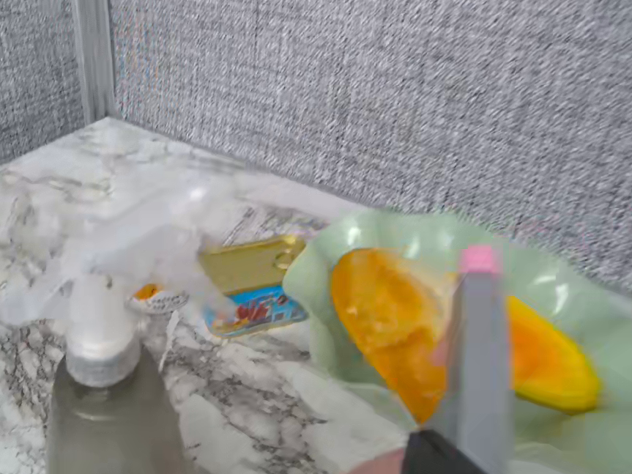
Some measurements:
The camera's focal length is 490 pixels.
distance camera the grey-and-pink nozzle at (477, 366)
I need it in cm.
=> 19.5 cm.
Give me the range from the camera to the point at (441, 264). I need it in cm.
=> 47.6 cm.
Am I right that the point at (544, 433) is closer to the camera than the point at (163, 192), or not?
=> Yes.
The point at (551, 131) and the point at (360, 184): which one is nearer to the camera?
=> The point at (551, 131).
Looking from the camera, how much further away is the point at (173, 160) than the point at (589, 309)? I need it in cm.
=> 19.8 cm.
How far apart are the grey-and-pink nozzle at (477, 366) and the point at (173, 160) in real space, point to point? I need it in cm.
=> 52.6 cm.
